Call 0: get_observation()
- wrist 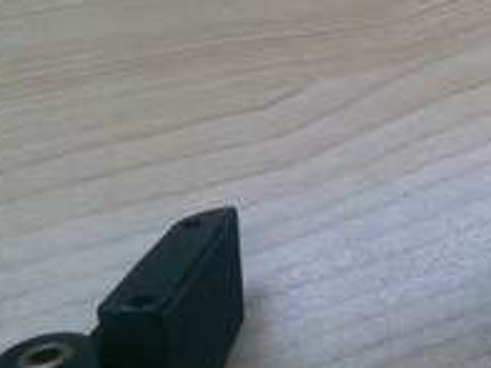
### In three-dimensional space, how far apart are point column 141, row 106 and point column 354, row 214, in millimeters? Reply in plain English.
My estimate is 61 mm.

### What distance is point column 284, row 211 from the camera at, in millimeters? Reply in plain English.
Approximately 122 mm.

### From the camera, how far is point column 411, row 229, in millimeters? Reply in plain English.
Approximately 115 mm.

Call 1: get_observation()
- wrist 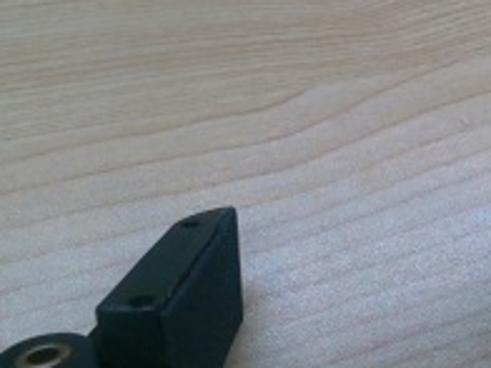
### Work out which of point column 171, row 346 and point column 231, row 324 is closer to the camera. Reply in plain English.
That would be point column 171, row 346.

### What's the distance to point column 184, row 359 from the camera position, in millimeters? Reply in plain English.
It's 71 mm away.

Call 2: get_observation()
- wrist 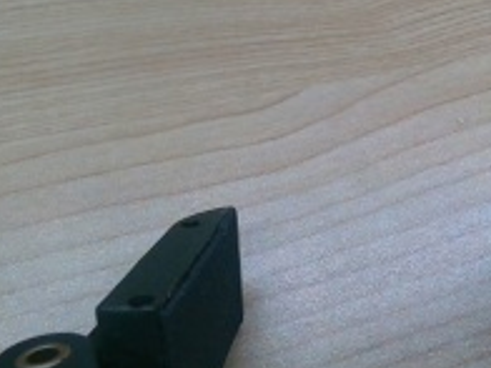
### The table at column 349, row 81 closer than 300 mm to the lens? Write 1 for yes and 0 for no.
1

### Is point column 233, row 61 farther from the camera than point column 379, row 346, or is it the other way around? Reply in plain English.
Point column 233, row 61 is the farther one.

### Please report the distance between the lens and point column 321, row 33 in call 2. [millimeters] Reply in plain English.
Approximately 152 mm.

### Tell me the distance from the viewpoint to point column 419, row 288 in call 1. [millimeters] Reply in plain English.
I'd say 109 mm.

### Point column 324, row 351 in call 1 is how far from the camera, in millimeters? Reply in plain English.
104 mm from the camera.

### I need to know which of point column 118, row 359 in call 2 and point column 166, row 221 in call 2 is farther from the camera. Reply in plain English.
Point column 166, row 221 in call 2 is further.

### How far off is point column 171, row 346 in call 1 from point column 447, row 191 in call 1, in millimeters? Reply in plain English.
About 79 mm.

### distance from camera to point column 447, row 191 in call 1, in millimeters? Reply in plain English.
I'd estimate 121 mm.

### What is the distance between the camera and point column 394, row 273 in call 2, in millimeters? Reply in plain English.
Close to 111 mm.

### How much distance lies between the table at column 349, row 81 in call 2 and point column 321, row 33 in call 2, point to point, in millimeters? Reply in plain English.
Looks like 19 mm.

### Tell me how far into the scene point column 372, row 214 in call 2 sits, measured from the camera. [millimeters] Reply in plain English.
120 mm, roughly.

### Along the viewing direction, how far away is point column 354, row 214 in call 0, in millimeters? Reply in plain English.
Estimated at 119 mm.

